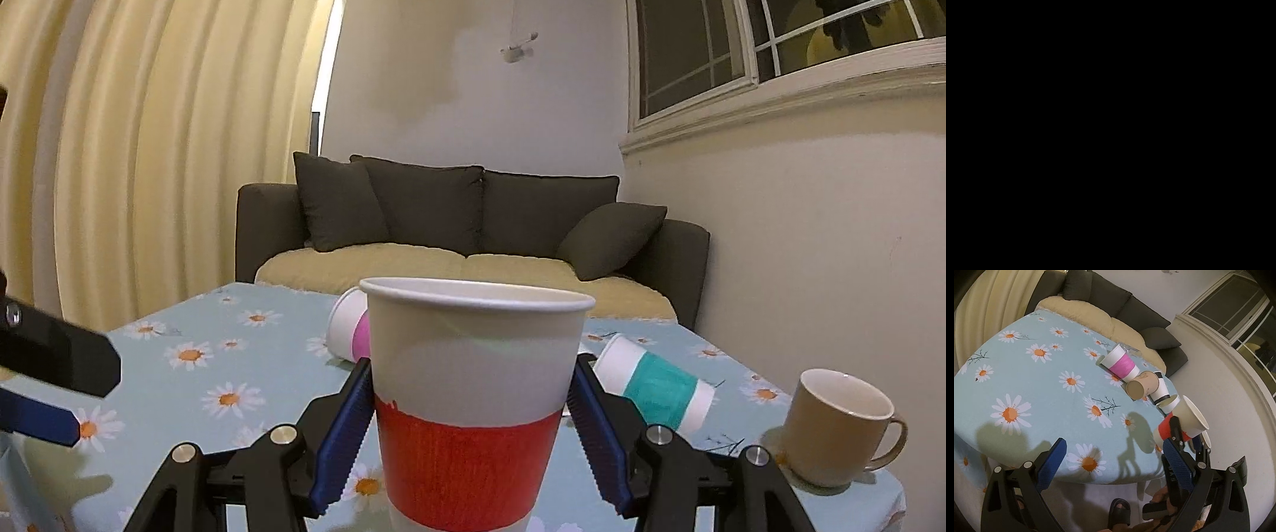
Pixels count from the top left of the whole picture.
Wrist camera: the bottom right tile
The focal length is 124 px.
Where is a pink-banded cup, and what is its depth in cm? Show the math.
Pixel: (1122, 365)
Edges: (1113, 373), (1130, 357)
Apparent size = sqrt((1130 - 1113)**2 + (373 - 357)**2) = 23 px
True size ~ 6.0 cm
Distance = focal length * true size / apparent size = 124 * 6.0 / 23 = 32.3 cm
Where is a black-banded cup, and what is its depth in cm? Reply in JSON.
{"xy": [1161, 389], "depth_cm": 35.5}
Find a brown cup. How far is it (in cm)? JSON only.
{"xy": [1142, 388], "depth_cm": 28.7}
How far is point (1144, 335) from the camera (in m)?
1.042
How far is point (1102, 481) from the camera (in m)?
0.166
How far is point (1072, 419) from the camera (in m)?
0.186
